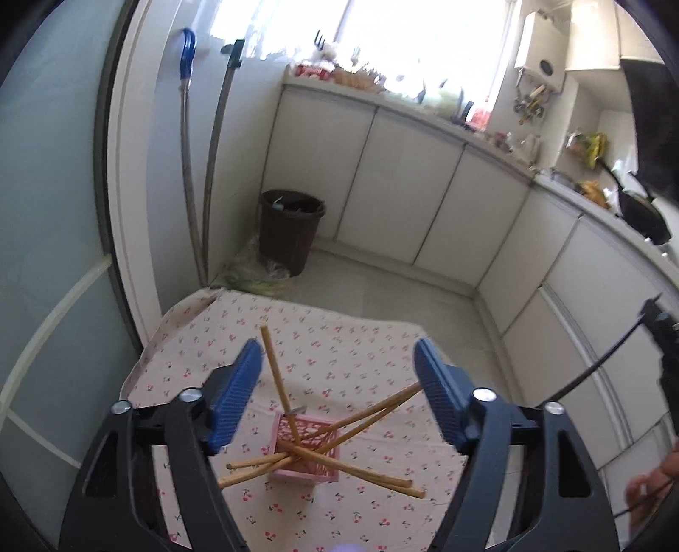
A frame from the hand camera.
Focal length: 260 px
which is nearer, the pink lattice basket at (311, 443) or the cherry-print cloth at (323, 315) pink lattice basket
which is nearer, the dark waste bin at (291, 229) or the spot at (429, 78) dark waste bin at (291, 229)
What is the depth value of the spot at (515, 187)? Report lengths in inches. 38
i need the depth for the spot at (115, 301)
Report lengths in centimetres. 28
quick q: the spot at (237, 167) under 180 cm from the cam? Yes
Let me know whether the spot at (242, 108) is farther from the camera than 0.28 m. Yes
